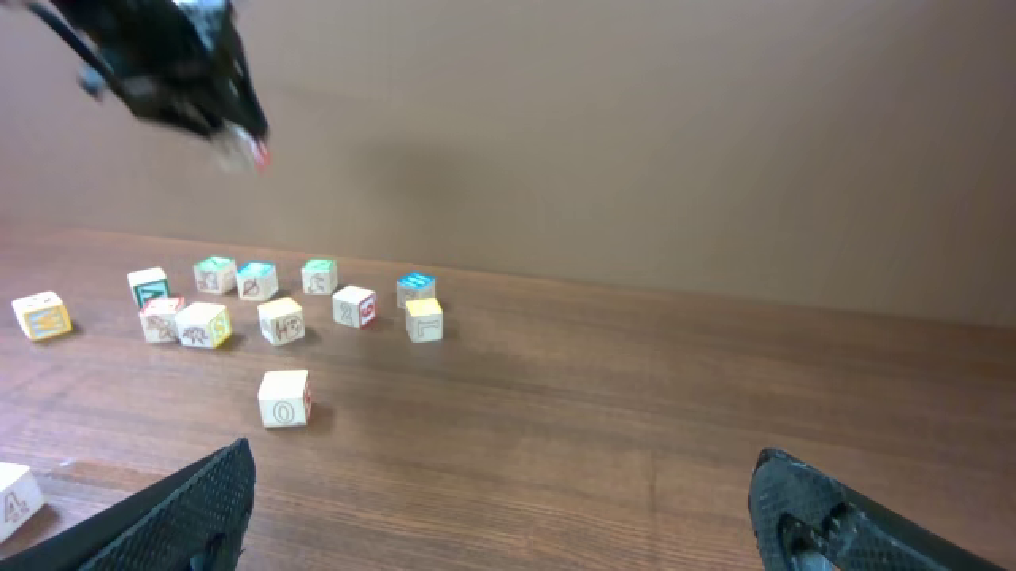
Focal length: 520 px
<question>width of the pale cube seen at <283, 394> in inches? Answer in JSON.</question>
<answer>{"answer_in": 1.3}</answer>
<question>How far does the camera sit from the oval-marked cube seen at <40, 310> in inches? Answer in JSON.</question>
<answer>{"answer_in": 17.7}</answer>
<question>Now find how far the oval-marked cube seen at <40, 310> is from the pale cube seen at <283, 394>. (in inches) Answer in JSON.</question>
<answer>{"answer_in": 10.9}</answer>
